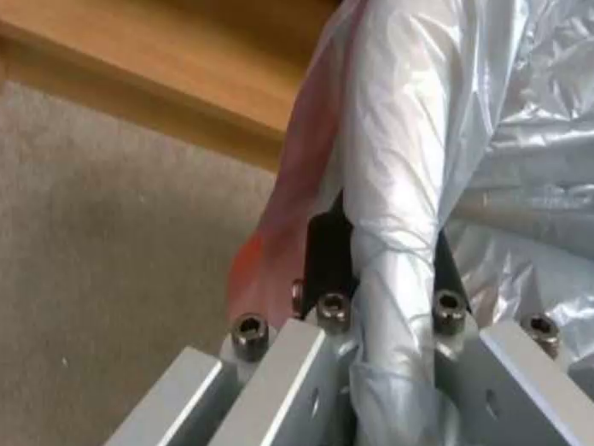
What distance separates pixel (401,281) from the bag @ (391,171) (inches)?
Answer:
About 0.8 inches
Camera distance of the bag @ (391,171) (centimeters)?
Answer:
About 10.5 centimeters
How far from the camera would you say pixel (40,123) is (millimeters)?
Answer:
About 390 millimeters
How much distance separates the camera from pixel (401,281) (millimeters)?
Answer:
About 98 millimeters
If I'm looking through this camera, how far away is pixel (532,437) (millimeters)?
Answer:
About 73 millimeters
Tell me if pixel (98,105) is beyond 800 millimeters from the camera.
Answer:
No
